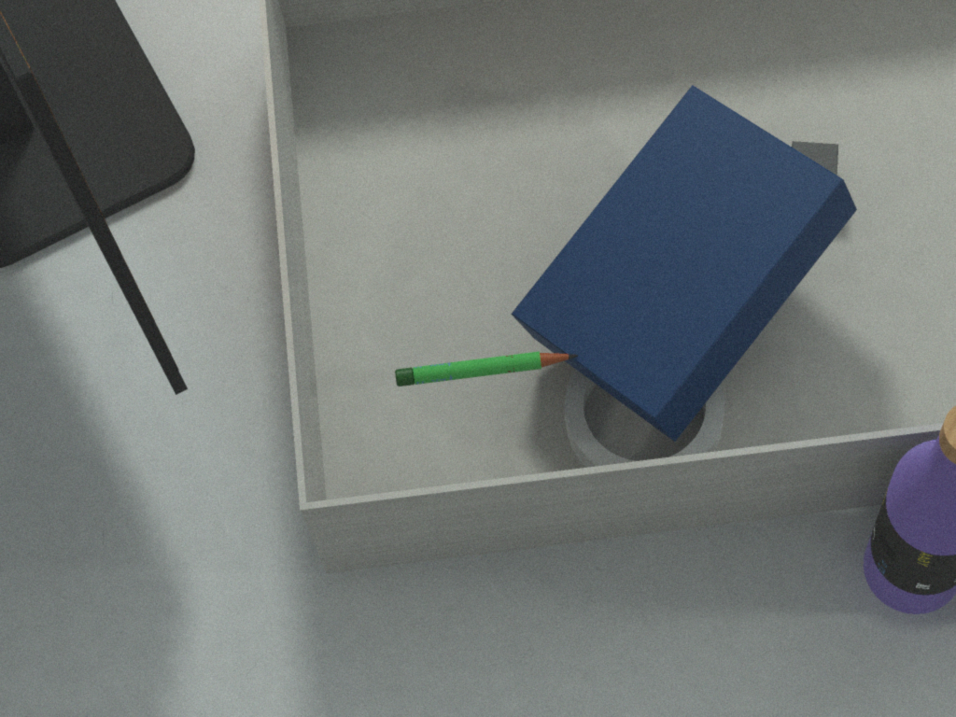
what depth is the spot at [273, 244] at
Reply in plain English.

Estimated at 1.37 metres.

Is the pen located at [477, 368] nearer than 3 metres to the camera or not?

Yes.

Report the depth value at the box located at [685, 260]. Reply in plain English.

Looks like 1.24 metres.

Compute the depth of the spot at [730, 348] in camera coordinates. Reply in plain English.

Approximately 1.24 metres.

